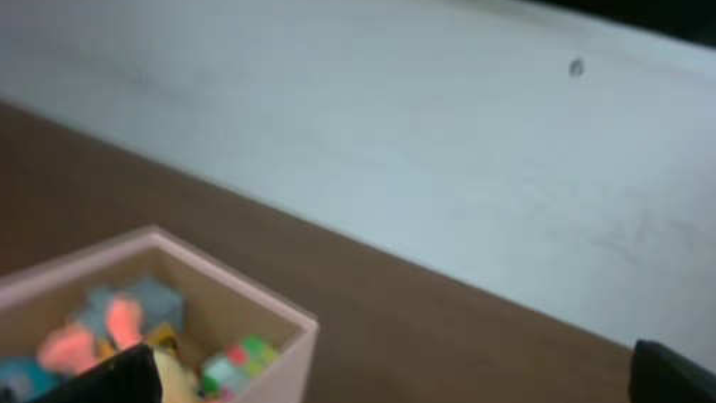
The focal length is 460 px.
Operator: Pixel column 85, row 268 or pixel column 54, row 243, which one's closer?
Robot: Pixel column 85, row 268.
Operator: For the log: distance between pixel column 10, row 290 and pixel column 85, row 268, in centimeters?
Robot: 5.3 centimeters.
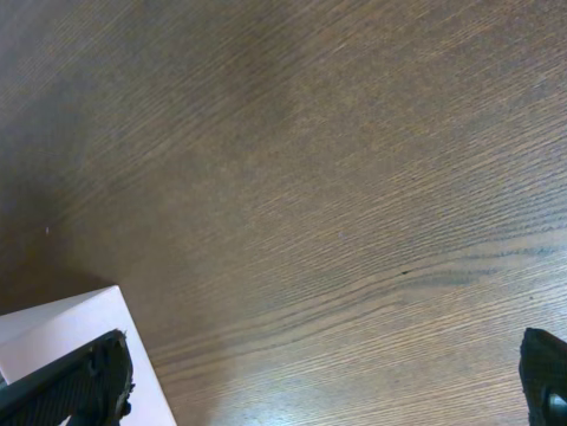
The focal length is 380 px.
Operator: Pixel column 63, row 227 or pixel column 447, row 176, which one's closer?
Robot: Pixel column 447, row 176.
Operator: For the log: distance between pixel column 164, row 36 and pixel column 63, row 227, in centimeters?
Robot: 19.8 centimeters.
